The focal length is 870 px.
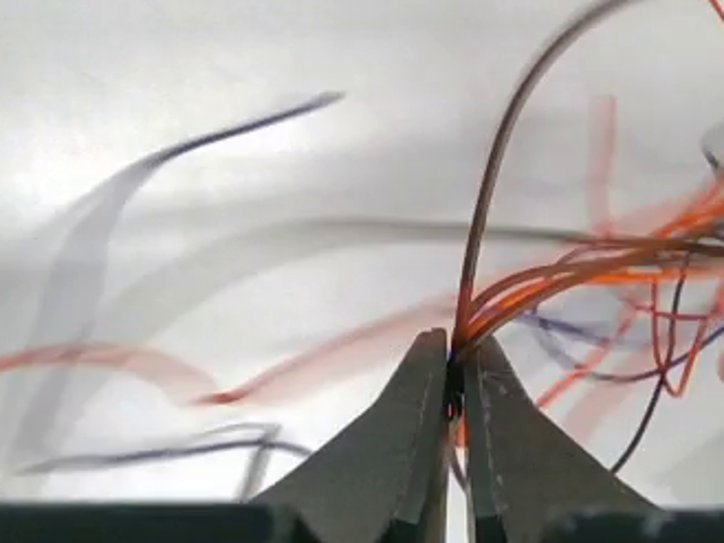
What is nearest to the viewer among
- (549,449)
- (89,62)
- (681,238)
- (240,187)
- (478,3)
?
(549,449)

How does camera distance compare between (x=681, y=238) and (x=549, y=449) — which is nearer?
(x=549, y=449)

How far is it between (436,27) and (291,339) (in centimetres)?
11.6

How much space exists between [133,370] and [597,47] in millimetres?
205

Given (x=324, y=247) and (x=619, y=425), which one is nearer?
(x=324, y=247)

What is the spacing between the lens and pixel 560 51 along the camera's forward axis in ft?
1.036

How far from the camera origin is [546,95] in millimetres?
314

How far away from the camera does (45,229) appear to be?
0.239 m

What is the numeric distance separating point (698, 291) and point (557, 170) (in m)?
0.086

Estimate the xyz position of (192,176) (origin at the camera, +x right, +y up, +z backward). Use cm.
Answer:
(-5.0, 2.7, -25.6)

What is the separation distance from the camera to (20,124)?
0.765ft

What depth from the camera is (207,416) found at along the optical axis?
0.867 feet

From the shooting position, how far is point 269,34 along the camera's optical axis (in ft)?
0.862

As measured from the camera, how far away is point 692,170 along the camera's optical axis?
0.355 meters

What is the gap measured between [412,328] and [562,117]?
3.92 inches

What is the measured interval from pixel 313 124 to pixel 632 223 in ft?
0.471

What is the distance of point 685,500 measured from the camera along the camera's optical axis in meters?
0.372

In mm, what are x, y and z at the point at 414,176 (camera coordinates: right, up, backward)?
(16, 32, -291)

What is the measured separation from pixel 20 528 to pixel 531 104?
295 mm

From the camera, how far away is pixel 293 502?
0.258 ft

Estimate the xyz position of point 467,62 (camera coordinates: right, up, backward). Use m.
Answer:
(0.035, 0.073, -0.297)

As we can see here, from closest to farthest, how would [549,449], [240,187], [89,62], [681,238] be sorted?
[549,449] → [89,62] → [240,187] → [681,238]

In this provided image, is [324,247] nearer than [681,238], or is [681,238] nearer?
[324,247]
